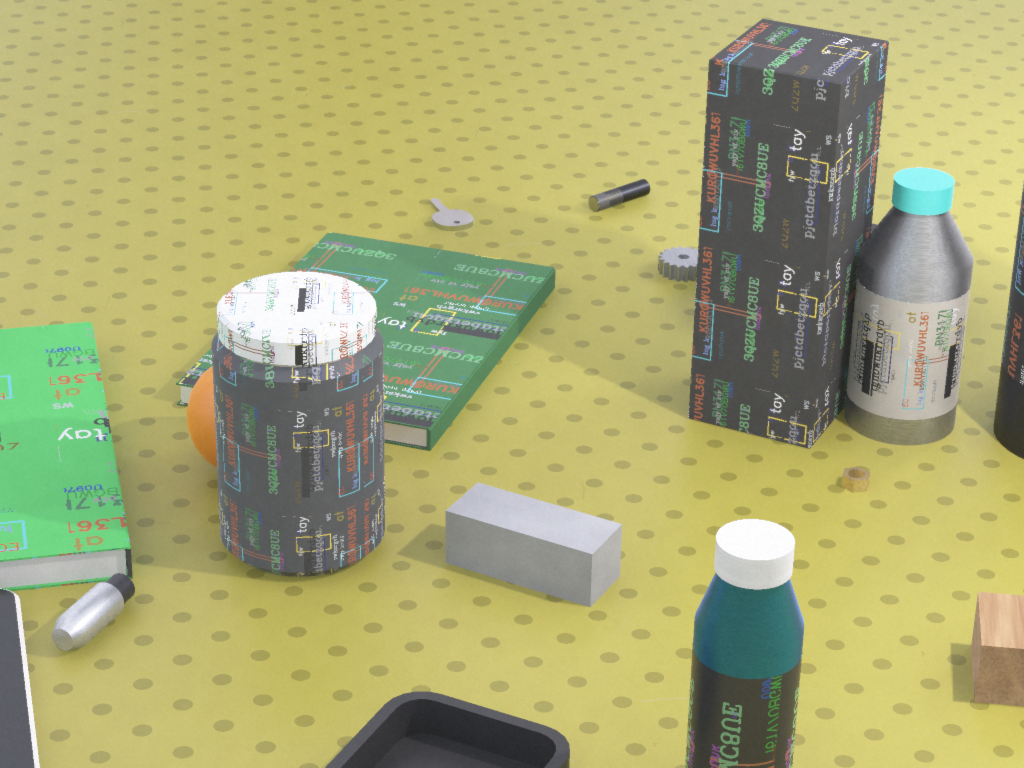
Measured across, the jar comes to eight centimetres.
Relative to the camera, the gear sits at a depth of one hundred forty-two centimetres.
At its longest, the jar measures roughly fourteen centimetres.
